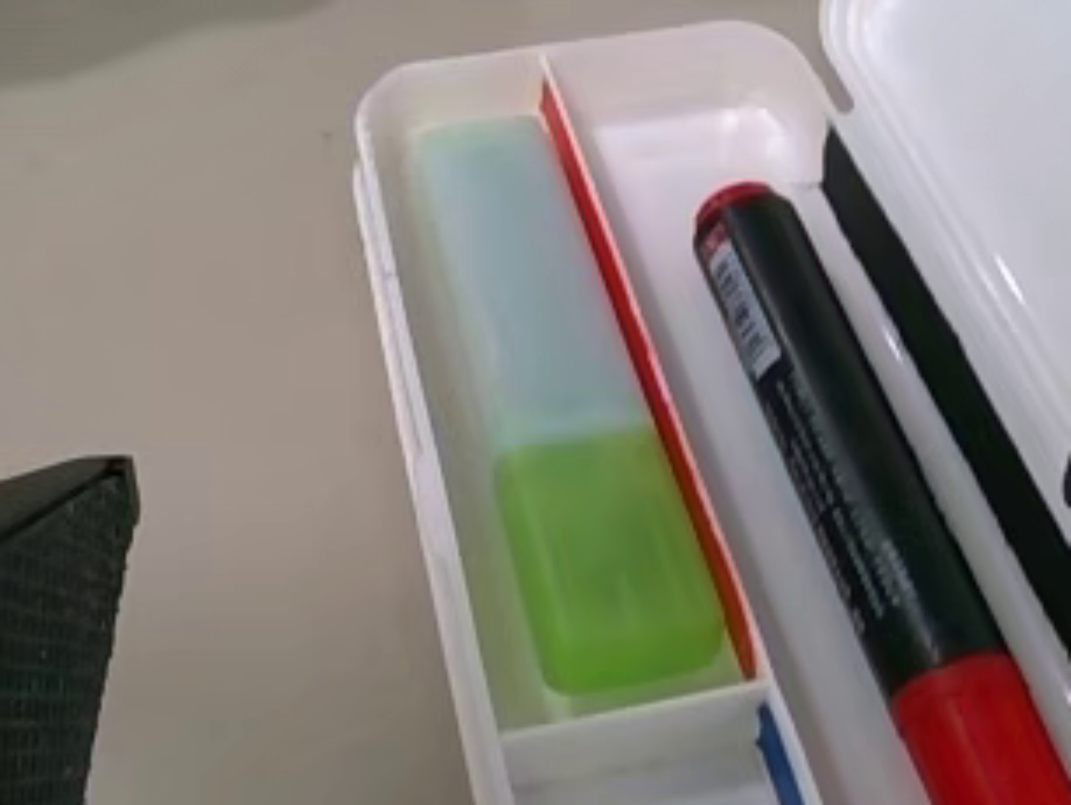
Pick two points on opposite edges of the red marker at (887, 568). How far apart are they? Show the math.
Real size: about 1.7 cm
Edge pixels: (842, 589), (950, 539)
Size in the image = sqrt((950 - 842)^2 + (589 - 539)^2) = 119 px
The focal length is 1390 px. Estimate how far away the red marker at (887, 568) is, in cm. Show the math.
Depth = focal length * real size / size in the image = 1390 * 1.7 / 119 = 19.9 cm
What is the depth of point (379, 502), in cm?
23.3
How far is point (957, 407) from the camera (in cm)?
22.1
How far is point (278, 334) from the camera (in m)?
0.258
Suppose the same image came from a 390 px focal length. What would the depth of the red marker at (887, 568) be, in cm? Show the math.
Depth = focal length * real size / size in the image = 390 * 1.7 / 119 = 5.6 cm
